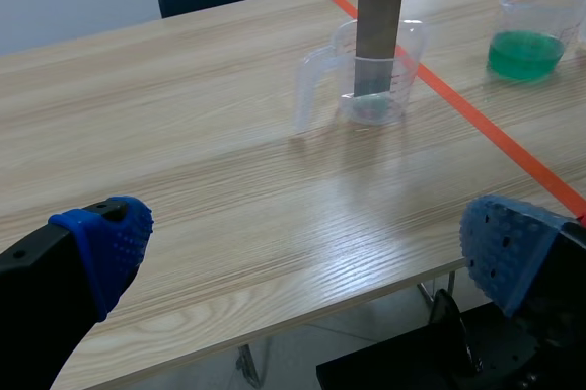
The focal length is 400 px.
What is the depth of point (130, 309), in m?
0.309
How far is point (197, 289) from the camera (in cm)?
31.5
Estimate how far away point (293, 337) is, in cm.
103.1
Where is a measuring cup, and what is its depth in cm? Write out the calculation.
Pixel: (374, 96)
Edges: (297, 76), (414, 76)
Size in pixels = 414 - 297 = 117 px
Real size ≈ 11.5 cm
Distance = focal length * real size / size in pixels = 400 * 11.5 / 117 = 39.3 cm
